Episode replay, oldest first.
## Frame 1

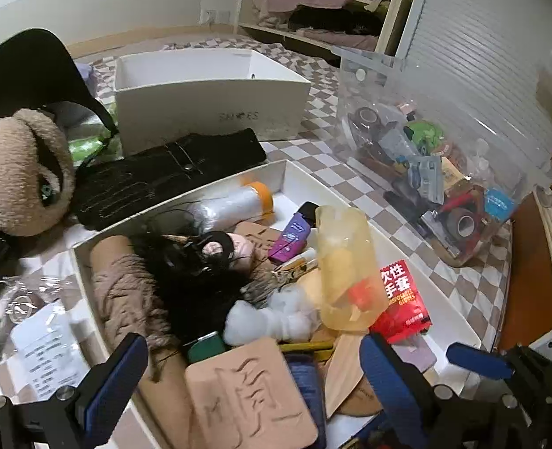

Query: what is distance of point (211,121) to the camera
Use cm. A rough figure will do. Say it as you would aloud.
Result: Thirty-eight centimetres
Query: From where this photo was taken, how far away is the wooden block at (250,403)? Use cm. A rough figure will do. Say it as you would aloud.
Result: Thirteen centimetres
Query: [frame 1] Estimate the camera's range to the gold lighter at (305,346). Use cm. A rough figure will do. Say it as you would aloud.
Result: Nineteen centimetres
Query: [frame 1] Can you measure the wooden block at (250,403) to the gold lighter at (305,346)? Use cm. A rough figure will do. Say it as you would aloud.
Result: Seven centimetres
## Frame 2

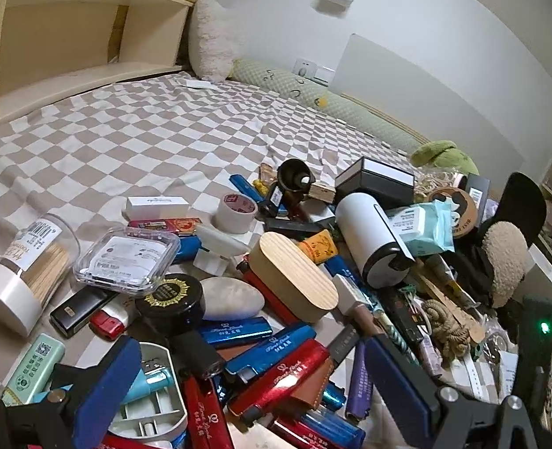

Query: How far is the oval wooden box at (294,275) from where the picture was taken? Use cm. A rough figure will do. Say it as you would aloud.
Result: Twenty-two centimetres
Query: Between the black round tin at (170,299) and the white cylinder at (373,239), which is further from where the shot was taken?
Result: The white cylinder
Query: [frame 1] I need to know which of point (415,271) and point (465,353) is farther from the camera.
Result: Point (415,271)
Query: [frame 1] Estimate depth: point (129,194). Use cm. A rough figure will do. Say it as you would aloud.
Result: Twenty-eight centimetres
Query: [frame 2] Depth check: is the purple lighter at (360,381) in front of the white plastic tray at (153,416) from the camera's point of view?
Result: No
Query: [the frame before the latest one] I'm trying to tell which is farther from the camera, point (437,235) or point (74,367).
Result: Point (437,235)
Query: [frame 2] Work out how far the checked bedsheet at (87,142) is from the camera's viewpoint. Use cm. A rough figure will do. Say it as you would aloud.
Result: Thirty-one centimetres
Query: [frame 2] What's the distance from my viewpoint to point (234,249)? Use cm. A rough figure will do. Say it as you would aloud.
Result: Twenty-three centimetres
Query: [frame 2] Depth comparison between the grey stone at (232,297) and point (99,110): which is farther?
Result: Point (99,110)
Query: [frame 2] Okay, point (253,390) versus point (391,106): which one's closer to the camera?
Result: Point (253,390)
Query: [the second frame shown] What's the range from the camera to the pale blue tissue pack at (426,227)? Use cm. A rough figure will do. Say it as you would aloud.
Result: Thirty-three centimetres
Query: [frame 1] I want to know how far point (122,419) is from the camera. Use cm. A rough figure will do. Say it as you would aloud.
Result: Fourteen centimetres
